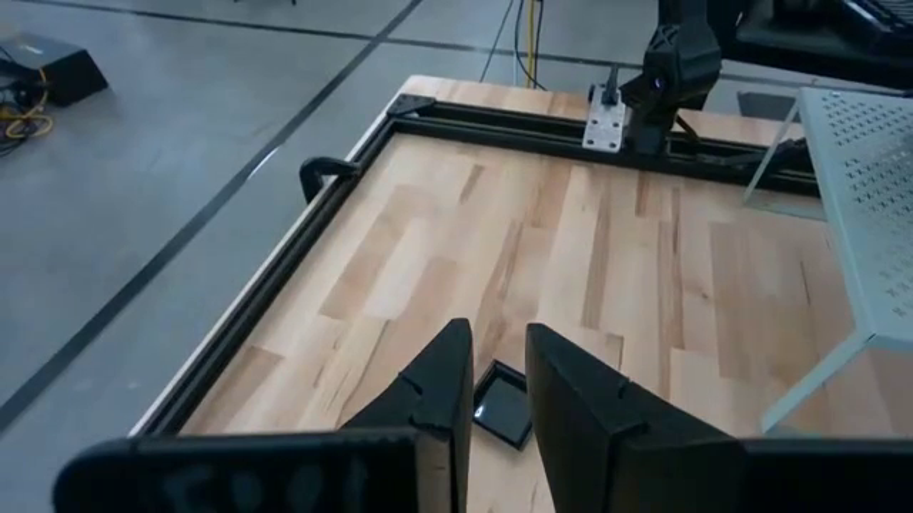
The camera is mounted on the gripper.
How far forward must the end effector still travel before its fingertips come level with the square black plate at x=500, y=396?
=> 9.7 in
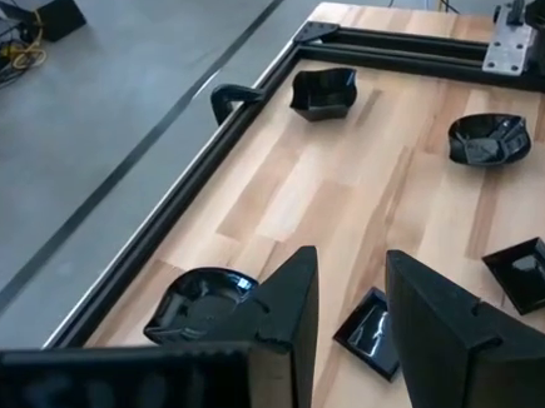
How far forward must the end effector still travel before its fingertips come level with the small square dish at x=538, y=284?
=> 8.7 in
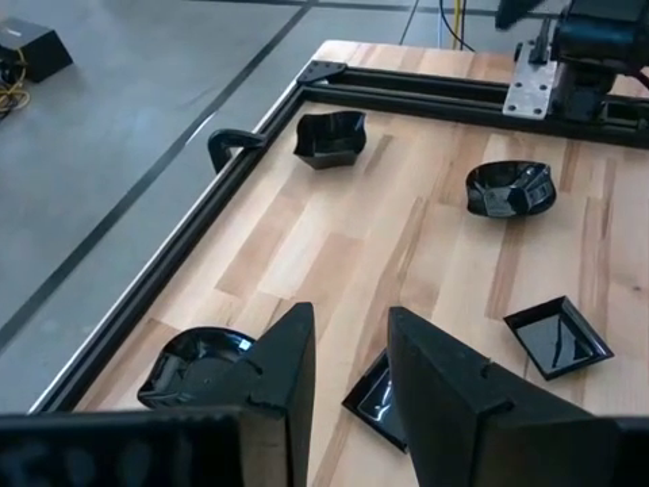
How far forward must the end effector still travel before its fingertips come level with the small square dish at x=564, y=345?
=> 8.6 in
